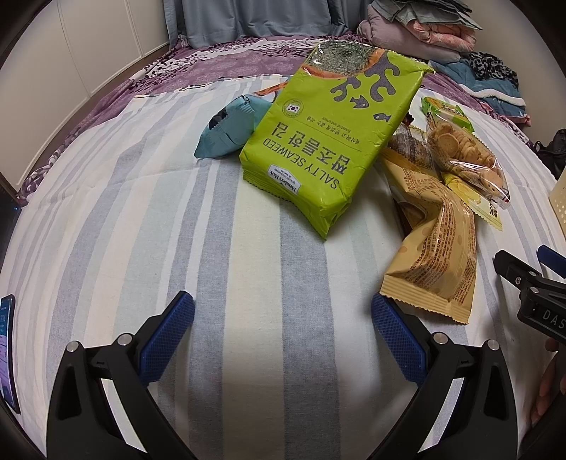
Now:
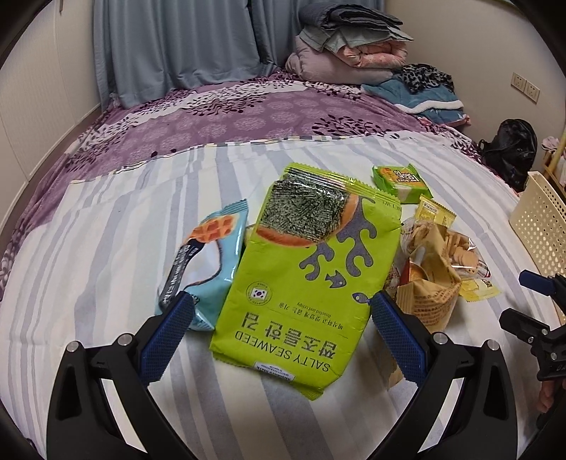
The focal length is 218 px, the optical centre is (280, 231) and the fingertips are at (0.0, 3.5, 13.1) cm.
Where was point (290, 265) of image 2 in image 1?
[323, 90]
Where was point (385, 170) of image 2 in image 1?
[432, 100]
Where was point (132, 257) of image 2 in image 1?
[188, 122]
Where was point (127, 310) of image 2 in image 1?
[170, 153]
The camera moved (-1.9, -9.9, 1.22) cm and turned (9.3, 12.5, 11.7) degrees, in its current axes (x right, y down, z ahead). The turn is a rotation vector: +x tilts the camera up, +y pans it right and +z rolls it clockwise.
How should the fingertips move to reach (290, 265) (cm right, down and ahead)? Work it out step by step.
Match in image 1: (323, 90)
Lens distortion: too large to triangulate
Estimated depth ≈ 12.3 cm
Right of the camera = (x - centre x) * depth / focal length = (290 - 280) * 12.3 / 218 = 0.6 cm
Down from the camera = (y - centre y) * depth / focal length = (265 - 231) * 12.3 / 218 = 1.9 cm
Offset = (right, down, depth) - fingertips = (0.6, 1.9, 12.3) - (0.0, 3.5, 13.1) = (0.6, -1.6, -0.8) cm
Would the fingertips close on that exact spot? maybe
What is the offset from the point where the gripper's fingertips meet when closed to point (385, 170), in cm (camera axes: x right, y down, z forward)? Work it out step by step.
Match in image 1: (432, 100)
Lens distortion: too large to triangulate
Estimated depth ≈ 26.6 cm
Right of the camera ≈ 14.4 cm
Down from the camera ≈ -8.4 cm
Offset = (right, down, depth) - fingertips = (14.4, -8.4, 26.6) - (0.0, 3.5, 13.1) = (14.4, -11.9, 13.5) cm
Would the fingertips close on that exact spot? no
